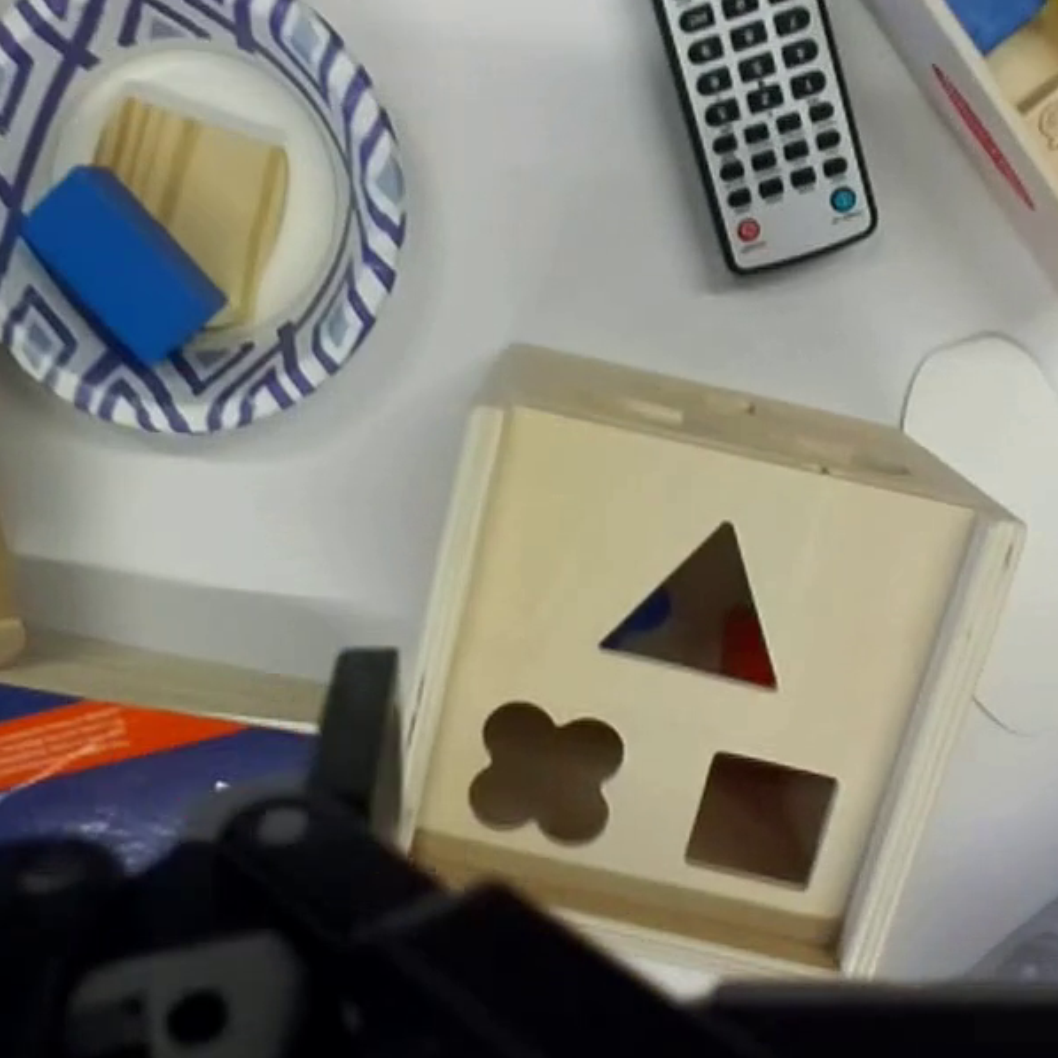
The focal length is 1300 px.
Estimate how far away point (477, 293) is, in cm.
45.5
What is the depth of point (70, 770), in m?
0.452
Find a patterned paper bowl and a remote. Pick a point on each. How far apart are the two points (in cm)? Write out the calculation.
Patterned paper bowl: pixel (165, 20), depth ~ 42.2 cm
Remote: pixel (787, 70), depth ~ 41.8 cm
Gap in the image plane ~ 20.2 cm
Depth gap = 42.2 - 41.8 = 0.4 cm
Total distance = sqrt(gap in the image plane**2 + depth gap**2) = sqrt(20.2**2 + 0.4**2) = 20.2 cm
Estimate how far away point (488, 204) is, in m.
0.447
